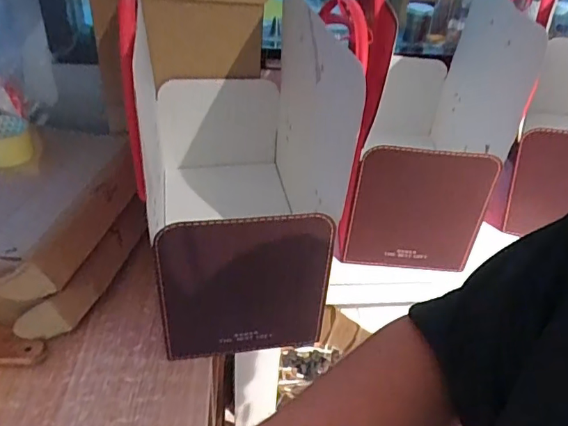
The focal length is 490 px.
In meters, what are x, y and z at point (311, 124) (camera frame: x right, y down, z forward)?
(0.037, -0.119, 0.660)

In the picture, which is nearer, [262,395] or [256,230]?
[256,230]

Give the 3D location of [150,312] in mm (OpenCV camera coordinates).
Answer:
(-177, 132, 659)

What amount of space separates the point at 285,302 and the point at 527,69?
78.7 centimetres

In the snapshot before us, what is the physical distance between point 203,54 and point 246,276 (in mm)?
404

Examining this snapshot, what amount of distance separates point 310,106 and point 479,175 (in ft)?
0.862

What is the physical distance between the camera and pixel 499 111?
1.099 metres

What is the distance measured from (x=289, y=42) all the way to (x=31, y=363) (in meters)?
0.507

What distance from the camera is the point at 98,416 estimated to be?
21.67 inches

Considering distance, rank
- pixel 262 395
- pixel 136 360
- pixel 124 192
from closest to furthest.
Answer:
pixel 136 360 < pixel 124 192 < pixel 262 395

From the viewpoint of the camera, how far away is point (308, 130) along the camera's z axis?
677 millimetres

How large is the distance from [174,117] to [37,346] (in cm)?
38.2

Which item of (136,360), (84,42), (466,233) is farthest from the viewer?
(84,42)

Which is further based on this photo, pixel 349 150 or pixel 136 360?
pixel 349 150

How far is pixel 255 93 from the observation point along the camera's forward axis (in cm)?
75.2

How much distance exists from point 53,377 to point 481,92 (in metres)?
0.904

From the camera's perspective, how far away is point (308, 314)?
61.0cm

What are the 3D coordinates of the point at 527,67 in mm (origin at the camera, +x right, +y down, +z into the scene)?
(513, -305, 1023)

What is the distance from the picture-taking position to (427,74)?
1.021 meters

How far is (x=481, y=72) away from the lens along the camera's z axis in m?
0.968

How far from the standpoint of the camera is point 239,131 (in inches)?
31.80

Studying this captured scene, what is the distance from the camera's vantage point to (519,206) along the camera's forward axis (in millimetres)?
866

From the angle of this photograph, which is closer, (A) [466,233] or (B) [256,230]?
(B) [256,230]
